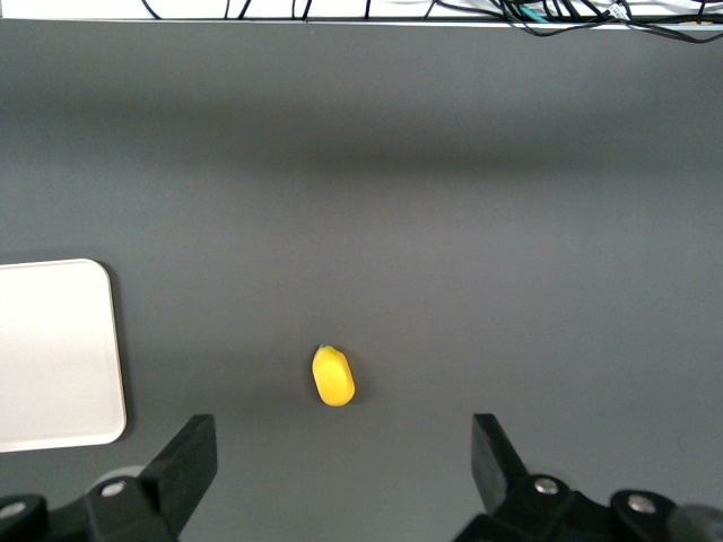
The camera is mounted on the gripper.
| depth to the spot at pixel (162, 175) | 23.3in |
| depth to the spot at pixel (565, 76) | 22.7in |
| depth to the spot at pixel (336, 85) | 22.8in |
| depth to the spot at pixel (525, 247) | 23.5in |
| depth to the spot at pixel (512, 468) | 4.4in |
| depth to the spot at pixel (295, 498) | 25.4in |
